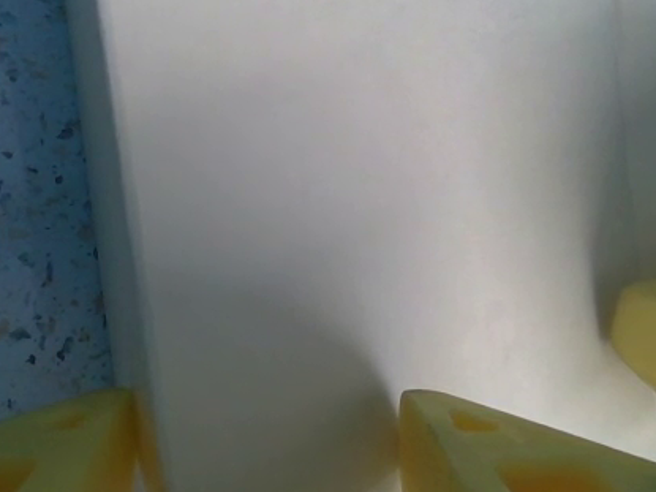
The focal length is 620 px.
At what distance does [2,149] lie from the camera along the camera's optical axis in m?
0.099

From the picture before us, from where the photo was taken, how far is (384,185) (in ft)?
0.320

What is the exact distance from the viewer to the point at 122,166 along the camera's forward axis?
0.075 meters

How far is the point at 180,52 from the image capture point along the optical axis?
7.7cm

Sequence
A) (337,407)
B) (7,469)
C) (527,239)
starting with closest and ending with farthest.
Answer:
(7,469) → (337,407) → (527,239)

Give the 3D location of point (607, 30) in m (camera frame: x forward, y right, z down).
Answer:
(0.125, 0.055, -0.043)

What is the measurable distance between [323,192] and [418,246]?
2.0 cm

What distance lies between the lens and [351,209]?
94mm

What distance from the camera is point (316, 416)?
9.1 centimetres

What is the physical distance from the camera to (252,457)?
85 millimetres

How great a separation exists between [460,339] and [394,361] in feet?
0.046

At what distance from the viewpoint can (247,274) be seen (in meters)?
0.085

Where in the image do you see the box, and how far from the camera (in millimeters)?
[353,133], 94 millimeters

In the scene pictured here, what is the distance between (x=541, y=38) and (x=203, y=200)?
0.074 metres

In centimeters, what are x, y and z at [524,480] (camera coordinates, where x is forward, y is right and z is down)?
(7.6, 2.2, 2.7)

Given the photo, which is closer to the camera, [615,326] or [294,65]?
[294,65]

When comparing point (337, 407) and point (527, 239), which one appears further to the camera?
point (527, 239)
